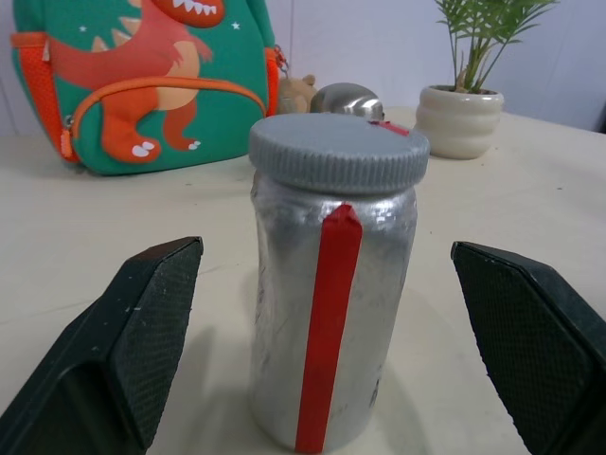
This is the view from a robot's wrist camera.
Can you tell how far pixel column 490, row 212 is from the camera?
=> 13.8 inches
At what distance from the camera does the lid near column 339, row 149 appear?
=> 3.1 inches
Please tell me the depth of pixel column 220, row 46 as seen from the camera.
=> 15.8 inches
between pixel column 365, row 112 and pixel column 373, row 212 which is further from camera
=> pixel column 365, row 112
